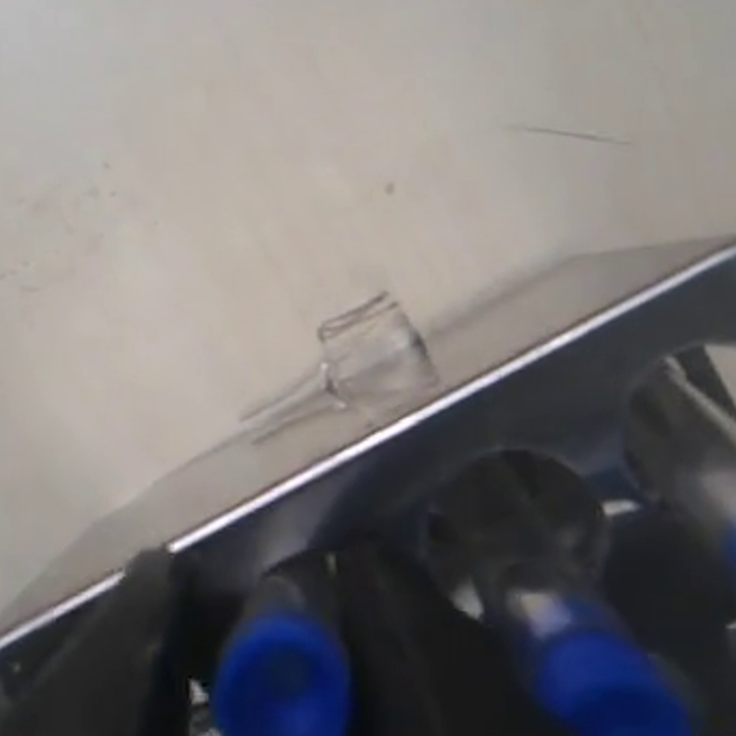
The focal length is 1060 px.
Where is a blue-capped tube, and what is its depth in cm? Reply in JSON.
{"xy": [285, 691], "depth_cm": 9.7}
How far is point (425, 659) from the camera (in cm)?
9.1
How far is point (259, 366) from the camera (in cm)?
21.1
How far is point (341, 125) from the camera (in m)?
0.210
